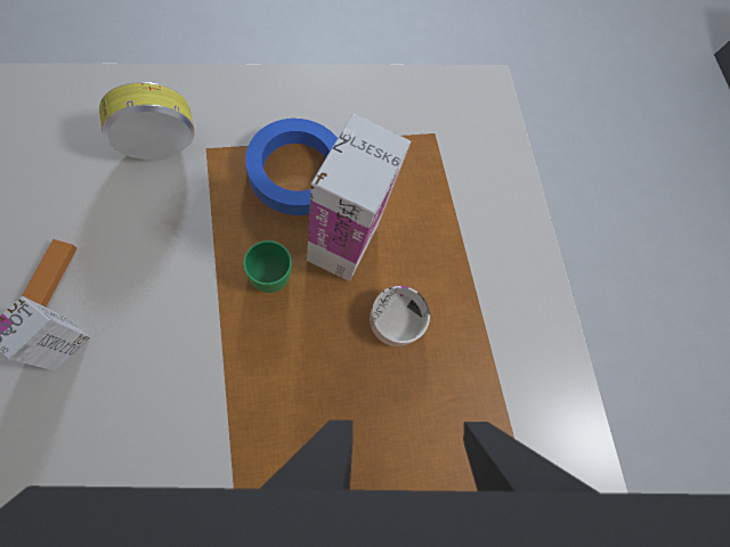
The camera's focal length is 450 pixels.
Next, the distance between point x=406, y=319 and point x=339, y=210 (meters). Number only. 0.168
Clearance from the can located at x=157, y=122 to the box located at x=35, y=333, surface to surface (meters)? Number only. 0.169
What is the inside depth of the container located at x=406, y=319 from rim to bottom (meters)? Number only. 0.020
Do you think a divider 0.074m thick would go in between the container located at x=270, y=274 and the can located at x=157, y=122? yep
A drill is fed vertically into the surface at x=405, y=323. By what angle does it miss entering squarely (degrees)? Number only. 0
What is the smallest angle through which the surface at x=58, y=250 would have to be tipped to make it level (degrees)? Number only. 0
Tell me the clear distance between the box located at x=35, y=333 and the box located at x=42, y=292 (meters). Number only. 0.020
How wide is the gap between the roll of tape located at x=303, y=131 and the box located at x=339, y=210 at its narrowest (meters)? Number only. 0.007
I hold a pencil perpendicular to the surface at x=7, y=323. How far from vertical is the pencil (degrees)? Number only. 0
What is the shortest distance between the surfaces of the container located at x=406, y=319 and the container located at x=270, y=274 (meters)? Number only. 0.089
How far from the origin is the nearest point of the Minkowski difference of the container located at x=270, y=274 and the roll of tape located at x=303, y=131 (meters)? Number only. 0.048
